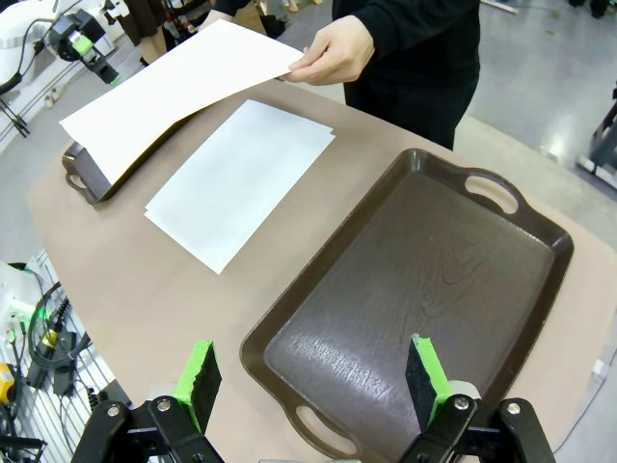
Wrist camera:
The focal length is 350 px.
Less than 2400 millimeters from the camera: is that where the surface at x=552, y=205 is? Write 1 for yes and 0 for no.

1

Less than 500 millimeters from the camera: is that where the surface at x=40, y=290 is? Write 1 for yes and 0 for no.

0

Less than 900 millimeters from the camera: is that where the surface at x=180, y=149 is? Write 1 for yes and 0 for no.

1

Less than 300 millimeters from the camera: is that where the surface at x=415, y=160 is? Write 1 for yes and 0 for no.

0

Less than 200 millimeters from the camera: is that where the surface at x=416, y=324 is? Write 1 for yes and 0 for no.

0

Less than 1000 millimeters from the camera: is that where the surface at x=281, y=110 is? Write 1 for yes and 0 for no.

1

